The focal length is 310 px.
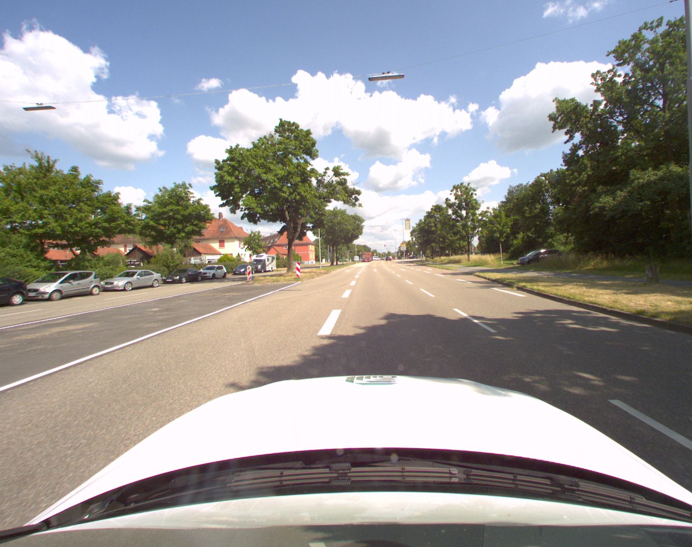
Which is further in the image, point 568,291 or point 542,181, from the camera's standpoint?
point 542,181

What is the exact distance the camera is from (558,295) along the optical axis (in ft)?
33.6

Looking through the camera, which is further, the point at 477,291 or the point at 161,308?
the point at 477,291

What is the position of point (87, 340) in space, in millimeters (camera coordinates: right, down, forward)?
(-5035, 1283, 6612)

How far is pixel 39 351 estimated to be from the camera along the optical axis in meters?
6.07

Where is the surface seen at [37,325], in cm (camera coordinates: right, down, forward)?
(-848, 140, 941)

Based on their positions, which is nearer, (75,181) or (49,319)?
(49,319)

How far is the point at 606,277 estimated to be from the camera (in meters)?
15.1

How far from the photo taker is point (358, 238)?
2712 inches

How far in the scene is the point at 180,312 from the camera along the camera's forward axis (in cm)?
1003

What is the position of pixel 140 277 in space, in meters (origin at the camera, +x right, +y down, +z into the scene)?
(-15.31, 0.23, 24.77)

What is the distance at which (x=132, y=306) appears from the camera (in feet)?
40.9

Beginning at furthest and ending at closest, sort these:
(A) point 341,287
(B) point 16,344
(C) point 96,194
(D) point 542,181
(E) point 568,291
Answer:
(D) point 542,181, (C) point 96,194, (A) point 341,287, (E) point 568,291, (B) point 16,344

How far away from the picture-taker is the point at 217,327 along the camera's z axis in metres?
7.44

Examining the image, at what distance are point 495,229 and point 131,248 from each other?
217 feet

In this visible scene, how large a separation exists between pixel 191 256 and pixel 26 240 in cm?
3722

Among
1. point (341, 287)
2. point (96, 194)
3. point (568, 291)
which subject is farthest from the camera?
point (96, 194)

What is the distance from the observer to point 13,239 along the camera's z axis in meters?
19.6

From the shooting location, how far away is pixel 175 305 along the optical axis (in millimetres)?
11985

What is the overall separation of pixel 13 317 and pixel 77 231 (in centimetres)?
1486

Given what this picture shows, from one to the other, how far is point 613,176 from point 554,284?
1628 cm

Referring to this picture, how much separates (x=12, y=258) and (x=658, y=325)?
93.3ft

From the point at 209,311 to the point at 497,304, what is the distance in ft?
29.0
